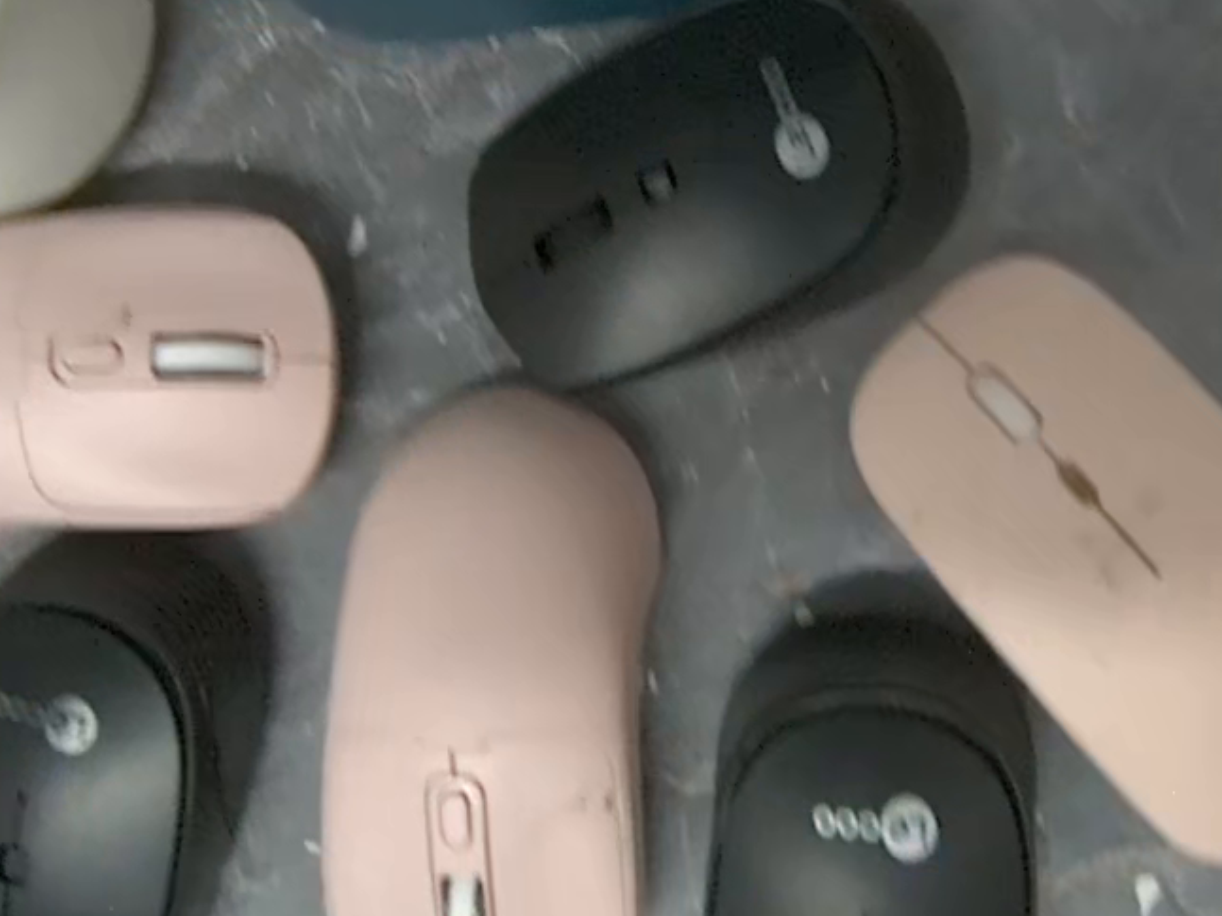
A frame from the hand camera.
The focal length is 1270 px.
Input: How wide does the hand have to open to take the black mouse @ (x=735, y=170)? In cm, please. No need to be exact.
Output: roughly 5 cm
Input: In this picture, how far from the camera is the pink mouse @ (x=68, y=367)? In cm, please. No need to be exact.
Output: roughly 23 cm
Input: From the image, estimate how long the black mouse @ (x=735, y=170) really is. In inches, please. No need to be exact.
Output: roughly 4 in
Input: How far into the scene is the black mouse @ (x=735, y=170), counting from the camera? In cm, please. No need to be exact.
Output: roughly 23 cm
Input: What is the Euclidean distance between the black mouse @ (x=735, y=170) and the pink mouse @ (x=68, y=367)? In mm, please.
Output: roughly 126 mm
